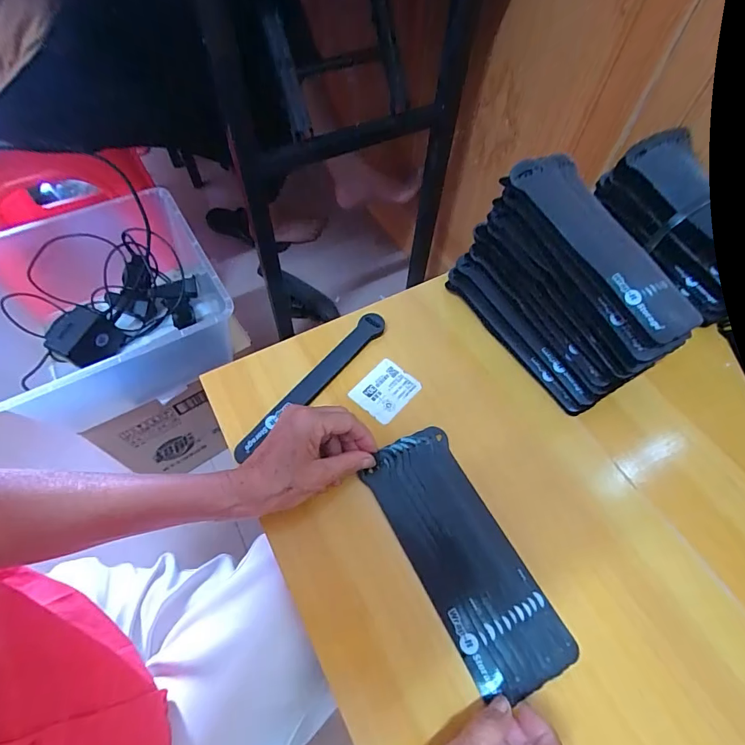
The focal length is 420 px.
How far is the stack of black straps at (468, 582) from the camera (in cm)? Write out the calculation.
Endpoints: (401, 437), (541, 688)
True size ≈ 23.0 cm
Size in pixels = √((541 - 401)² + (688 - 437)²) = 287 px
Distance = focal length × true size / size in pixels = 420 × 23.0 / 287 = 33.7 cm
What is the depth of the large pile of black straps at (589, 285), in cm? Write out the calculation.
Endpoints: (501, 178), (655, 363)
True size ≈ 23.1 cm
Size in pixels = √((655 - 501)² + (363 - 178)²) = 241 px
Distance = focal length × true size / size in pixels = 420 × 23.1 / 241 = 40.3 cm
